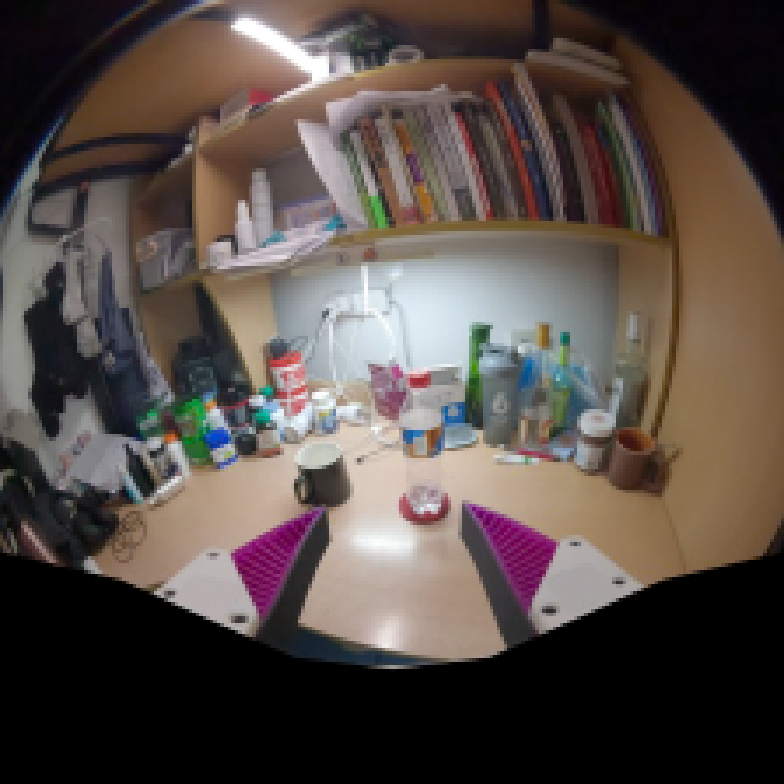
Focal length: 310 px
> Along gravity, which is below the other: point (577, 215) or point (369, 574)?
point (369, 574)
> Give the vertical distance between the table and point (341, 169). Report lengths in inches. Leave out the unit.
24.8
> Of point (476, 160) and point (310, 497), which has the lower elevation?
point (310, 497)
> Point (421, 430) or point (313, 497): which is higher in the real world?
point (421, 430)
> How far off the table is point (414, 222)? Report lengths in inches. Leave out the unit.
19.2
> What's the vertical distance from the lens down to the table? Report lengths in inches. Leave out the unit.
16.2
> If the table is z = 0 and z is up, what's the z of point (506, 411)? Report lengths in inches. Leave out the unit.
3.7
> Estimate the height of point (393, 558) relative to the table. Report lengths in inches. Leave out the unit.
0.0
